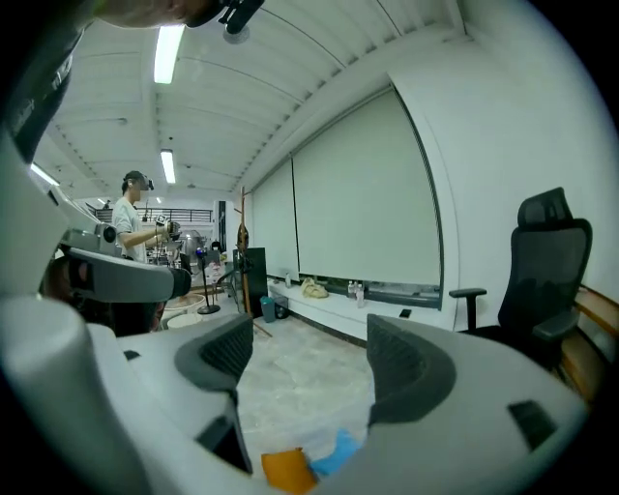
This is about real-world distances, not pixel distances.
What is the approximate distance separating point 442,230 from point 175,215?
366.74 inches

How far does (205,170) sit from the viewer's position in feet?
8.65

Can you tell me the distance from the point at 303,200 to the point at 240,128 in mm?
1532

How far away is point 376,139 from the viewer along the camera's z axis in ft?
3.75

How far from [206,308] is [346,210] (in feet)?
8.66

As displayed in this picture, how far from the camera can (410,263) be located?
1032mm

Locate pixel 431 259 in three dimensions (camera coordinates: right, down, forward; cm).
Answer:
(93.2, 9.6, 90.8)

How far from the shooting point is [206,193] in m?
3.59

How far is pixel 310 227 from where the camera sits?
6.215 feet

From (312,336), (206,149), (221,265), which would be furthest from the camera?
(221,265)

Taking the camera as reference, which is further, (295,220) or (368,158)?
(295,220)

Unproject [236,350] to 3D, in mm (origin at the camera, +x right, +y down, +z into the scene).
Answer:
(-40, 58, 67)

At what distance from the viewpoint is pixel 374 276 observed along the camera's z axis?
1268mm

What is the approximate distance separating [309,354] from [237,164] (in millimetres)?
3522

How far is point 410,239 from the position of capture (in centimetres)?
102.9

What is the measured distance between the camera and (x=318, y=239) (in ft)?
5.88

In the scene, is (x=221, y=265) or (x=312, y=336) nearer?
(x=312, y=336)

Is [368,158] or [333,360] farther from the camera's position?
[368,158]

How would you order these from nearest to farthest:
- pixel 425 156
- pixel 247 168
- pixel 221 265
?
pixel 425 156, pixel 247 168, pixel 221 265

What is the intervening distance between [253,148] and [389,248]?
2.75 metres

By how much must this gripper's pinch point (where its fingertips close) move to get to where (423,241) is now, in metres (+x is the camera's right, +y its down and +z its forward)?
(0.890, -0.096, 0.849)

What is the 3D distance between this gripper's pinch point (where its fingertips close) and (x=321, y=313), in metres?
1.59

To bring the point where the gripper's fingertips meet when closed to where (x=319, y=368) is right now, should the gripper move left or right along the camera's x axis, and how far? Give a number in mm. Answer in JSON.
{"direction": "right", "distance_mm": 99}

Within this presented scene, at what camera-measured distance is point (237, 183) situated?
139.40 inches

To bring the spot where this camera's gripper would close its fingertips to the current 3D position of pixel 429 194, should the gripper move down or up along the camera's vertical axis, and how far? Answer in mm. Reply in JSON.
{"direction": "up", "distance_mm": 449}

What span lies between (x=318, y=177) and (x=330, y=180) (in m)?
0.21

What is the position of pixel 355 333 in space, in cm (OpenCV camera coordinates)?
(44.0, 80.2, 121.1)
